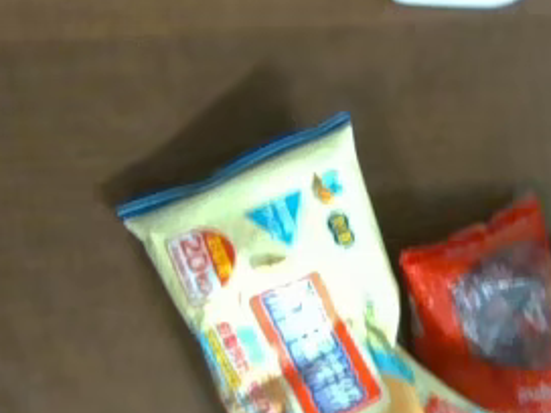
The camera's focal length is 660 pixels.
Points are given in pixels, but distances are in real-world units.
What's the distance between the spot at (422, 290) and the spot at (266, 260)?
9.6 centimetres

How far does the camera sit from the spot at (205, 304)?
35.8 centimetres

Along the viewing direction, how far away is the spot at (126, 21)?
38.7 centimetres

Please report the distance between the lens and the spot at (422, 290).
38.3 centimetres

Is the spot at (266, 260) more than 20 centimetres from where the picture was taken? Write 1 for yes and 0 for no.
1

depth from camera for the spot at (90, 61)
38.4 centimetres

